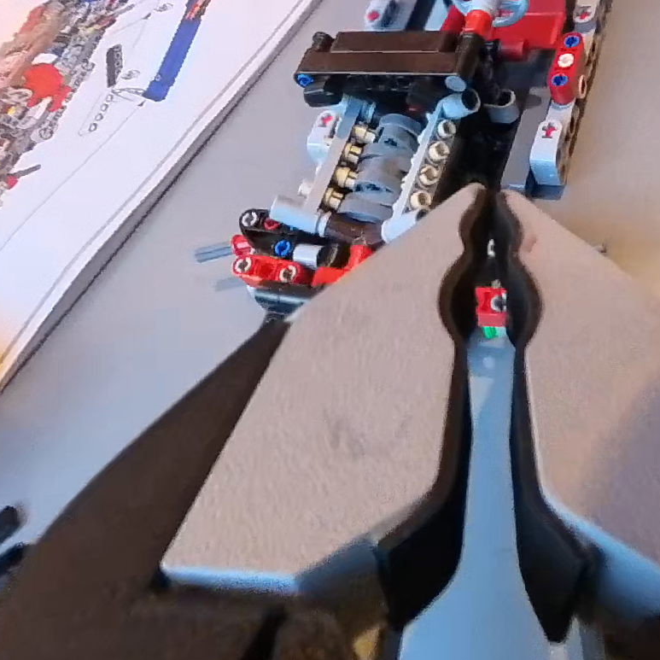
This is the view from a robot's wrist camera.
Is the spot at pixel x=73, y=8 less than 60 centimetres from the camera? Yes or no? Yes
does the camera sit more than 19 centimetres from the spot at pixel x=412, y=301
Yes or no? No
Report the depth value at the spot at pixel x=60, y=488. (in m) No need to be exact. 0.24 metres
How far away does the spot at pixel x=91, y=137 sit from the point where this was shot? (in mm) 310 millimetres
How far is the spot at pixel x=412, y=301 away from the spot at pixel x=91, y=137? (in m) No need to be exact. 0.25 metres
